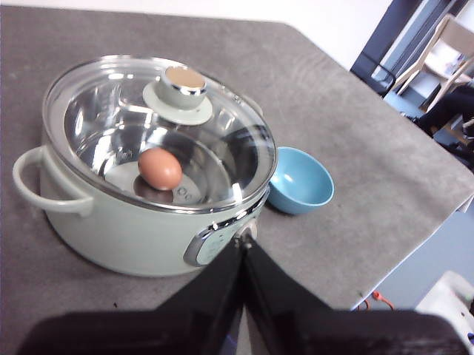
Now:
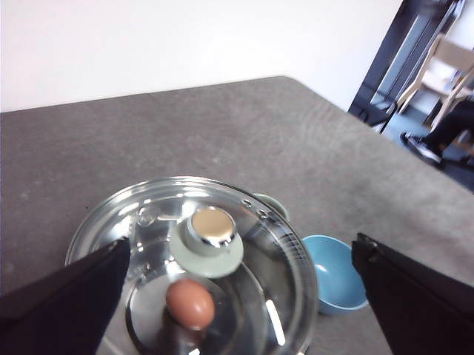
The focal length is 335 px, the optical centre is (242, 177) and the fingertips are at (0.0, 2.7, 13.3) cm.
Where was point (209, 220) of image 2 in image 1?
[182, 76]
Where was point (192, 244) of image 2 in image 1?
[165, 92]
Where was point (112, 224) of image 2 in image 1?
[95, 84]
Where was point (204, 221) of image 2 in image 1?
[177, 76]
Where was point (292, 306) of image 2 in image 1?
[252, 175]
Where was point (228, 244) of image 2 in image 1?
[197, 97]
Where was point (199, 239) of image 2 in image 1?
[170, 85]
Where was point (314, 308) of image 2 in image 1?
[271, 172]
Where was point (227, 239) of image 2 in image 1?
[196, 91]
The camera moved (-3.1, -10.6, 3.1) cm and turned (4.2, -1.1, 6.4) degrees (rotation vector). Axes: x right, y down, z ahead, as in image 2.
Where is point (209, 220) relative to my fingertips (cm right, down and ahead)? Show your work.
In image 1: (182, 76)
Lens distortion: small
Corrected for the turn = (182, 76) rotated by (-4.2, 1.1, -6.4) degrees = (180, 109)
Parallax in y = 109 - 220 = -111 px
Pixels from centre = 109 - 177 = -68 px
Depth = (focal length × move down - pixels from centre × move ahead) / parallax = (335 × (-10.6) - (-68) × 3.1) / (-111) = (-3551 - (-210.8)) / (-111) = -3340.2 / (-111) = 30.1 cm
Right of the camera = (x - centre x) × depth / focal length = (209 - 242) × 30.1 / 335 = -3.0 cm
Down from the camera = (y - centre y) × depth / focal length = (220 - 177) × 30.1 / 335 = 3.9 cm
Offset = (right, down, depth) - fingertips = (-3.0, 3.9, 30.1) - (0.0, 2.7, 13.3) = (-3.0, 1.2, 16.8) cm
Between the fingers? no
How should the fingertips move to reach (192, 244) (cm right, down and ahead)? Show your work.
In image 1: (165, 92)
Lens distortion: small
Corrected for the turn = (165, 92) rotated by (-4.2, 1.1, -6.4) degrees = (165, 126)
Parallax in y = 126 - 244 = -118 px
Pixels from centre = 126 - 177 = -51 px
Depth = (focal length × move down - pixels from centre × move ahead) / parallax = (335 × (-10.6) - (-51) × 3.1) / (-118) = (-3551 - (-158.1)) / (-118) = -3392.9 / (-118) = 28.8 cm
Right of the camera = (x - centre x) × depth / focal length = (192 - 242) × 28.8 / 335 = -4.3 cm
Down from the camera = (y - centre y) × depth / focal length = (244 - 177) × 28.8 / 335 = 5.8 cm
Offset = (right, down, depth) - fingertips = (-4.3, 5.8, 28.8) - (0.0, 2.7, 13.3) = (-4.3, 3.1, 15.5) cm
Between the fingers? no
